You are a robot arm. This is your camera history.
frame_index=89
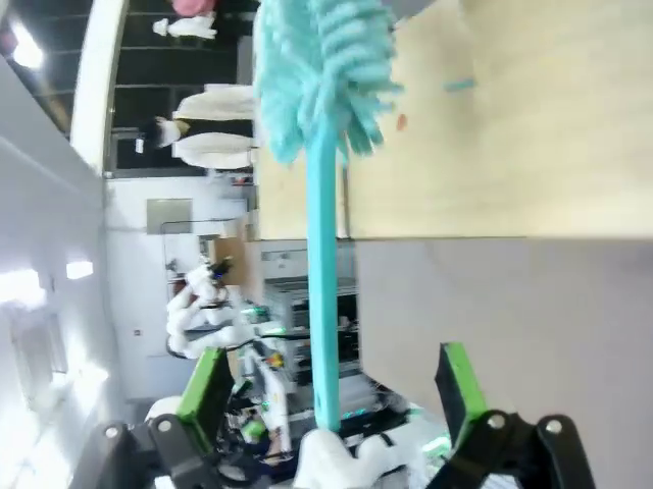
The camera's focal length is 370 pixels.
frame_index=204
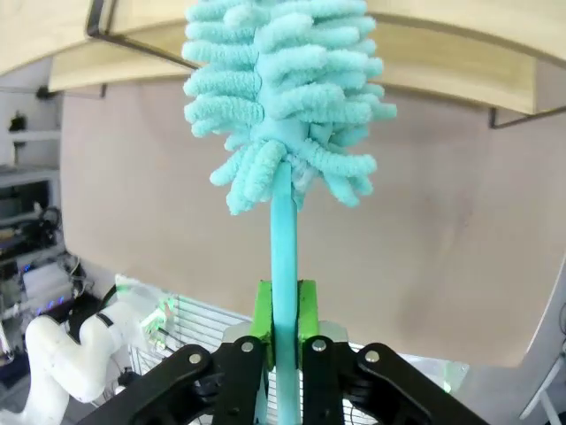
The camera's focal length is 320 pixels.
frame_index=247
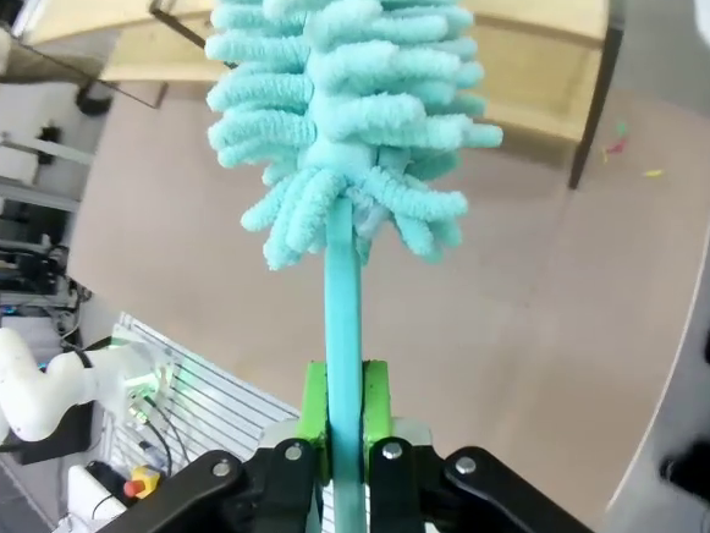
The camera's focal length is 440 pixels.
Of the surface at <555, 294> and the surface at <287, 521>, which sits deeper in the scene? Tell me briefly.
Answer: It's the surface at <555, 294>.
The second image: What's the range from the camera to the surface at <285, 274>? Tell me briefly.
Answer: It's 0.4 ft away.
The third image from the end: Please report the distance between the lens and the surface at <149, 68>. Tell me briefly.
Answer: Close to 17.2 ft.
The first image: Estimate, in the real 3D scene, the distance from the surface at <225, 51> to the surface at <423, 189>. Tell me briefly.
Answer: Roughly 21.5 ft in a straight line.
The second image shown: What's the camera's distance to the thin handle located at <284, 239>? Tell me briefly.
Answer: 0.4 ft, roughly.
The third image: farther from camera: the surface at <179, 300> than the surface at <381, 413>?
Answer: Yes.
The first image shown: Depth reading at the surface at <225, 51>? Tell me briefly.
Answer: Looks like 18.3 ft.
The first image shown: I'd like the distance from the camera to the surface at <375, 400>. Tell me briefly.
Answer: It's roughly 8.6 ft from the lens.
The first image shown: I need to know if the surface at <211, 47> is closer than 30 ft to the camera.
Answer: Yes.
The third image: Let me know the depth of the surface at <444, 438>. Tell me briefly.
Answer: Maybe 1.9 ft.
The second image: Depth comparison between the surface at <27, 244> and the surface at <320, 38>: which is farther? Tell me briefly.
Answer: The more distant is the surface at <27, 244>.
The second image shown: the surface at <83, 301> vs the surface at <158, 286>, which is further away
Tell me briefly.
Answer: Probably the surface at <83, 301>.
